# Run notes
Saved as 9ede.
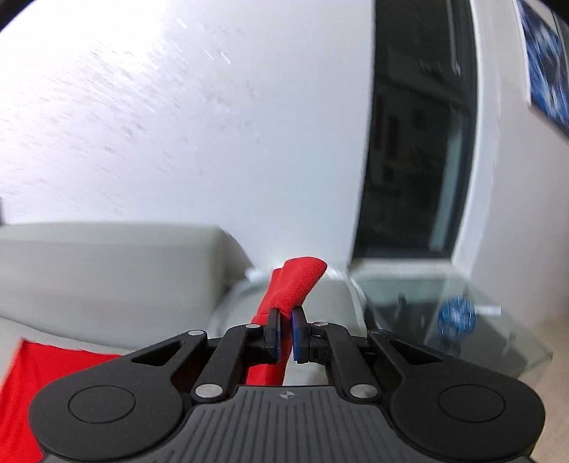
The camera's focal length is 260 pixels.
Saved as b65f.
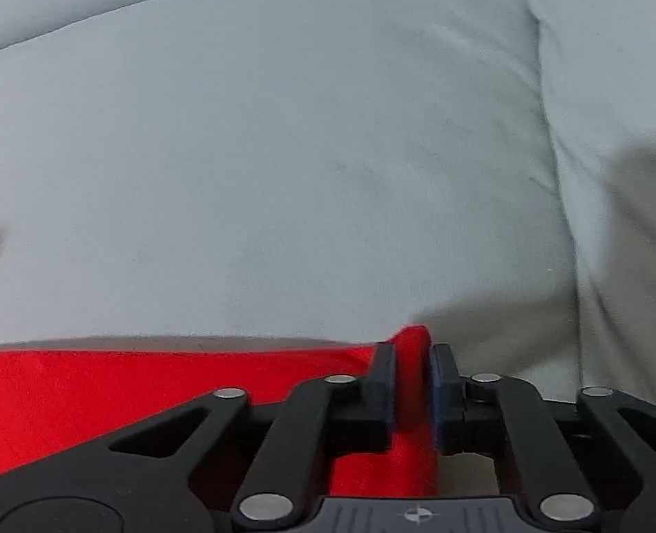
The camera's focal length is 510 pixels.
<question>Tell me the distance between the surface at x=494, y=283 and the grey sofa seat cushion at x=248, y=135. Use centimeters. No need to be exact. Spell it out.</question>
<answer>fourteen centimetres</answer>
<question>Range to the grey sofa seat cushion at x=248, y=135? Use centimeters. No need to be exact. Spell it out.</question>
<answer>twenty-five centimetres</answer>
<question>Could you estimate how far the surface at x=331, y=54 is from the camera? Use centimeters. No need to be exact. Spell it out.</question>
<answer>twenty-seven centimetres</answer>
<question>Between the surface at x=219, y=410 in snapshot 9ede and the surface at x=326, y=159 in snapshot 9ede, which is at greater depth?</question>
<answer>the surface at x=326, y=159 in snapshot 9ede</answer>
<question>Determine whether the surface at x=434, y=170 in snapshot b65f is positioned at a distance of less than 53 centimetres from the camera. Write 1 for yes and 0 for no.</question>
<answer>1</answer>
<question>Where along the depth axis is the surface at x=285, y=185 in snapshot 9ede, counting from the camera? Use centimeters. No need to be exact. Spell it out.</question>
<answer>sixty-one centimetres</answer>
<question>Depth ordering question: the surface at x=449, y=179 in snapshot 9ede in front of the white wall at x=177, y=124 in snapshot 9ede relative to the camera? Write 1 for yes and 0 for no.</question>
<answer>0</answer>
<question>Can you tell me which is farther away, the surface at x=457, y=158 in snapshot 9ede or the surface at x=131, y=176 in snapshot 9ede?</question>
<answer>the surface at x=457, y=158 in snapshot 9ede</answer>
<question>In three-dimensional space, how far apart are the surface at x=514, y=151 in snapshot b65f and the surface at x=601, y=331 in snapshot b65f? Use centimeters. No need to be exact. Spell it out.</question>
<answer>nine centimetres</answer>
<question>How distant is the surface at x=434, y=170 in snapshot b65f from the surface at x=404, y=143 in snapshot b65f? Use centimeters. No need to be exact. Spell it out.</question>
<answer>two centimetres</answer>
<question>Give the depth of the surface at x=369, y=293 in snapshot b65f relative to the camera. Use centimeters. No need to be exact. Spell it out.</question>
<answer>nineteen centimetres</answer>
